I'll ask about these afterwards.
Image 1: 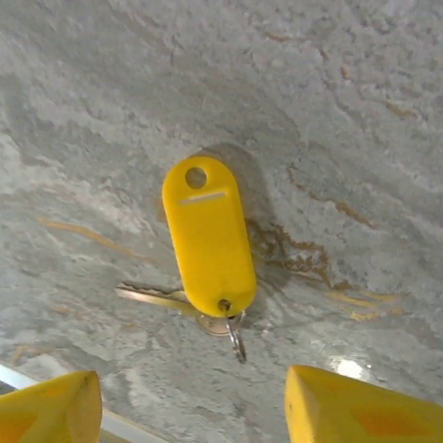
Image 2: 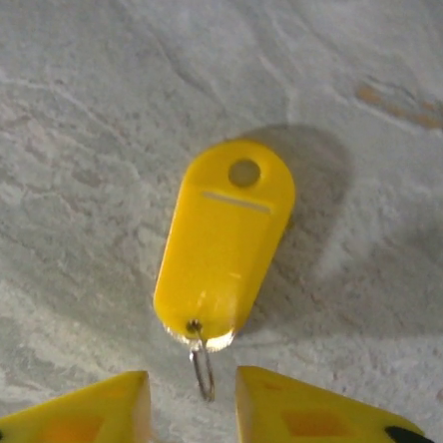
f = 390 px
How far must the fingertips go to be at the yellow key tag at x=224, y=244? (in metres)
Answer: 0.038 meters
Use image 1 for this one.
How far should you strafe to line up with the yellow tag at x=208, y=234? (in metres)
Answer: 0.005 meters right
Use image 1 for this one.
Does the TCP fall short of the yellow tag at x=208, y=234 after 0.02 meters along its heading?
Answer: yep
